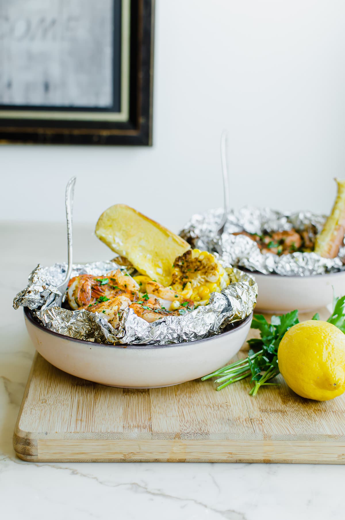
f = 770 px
**What depth does the camera see the white ceramic bowl seen at [138, 357] at in centimeters? Just the number.**
57.1

**Distance, the silver fork seen at [69, 236] to the white ceramic bowl seen at [138, 357] in centimeters? Just the number.**
13.9

**Which is the more faraway one, the crumpled foil seen at [132, 323] or the toasted bread seen at [141, 241]?**
toasted bread

**Tell me the distance from the camera to the grilled corn seen at [198, 276]. Answer in centimeters. Just the number.**
67.8

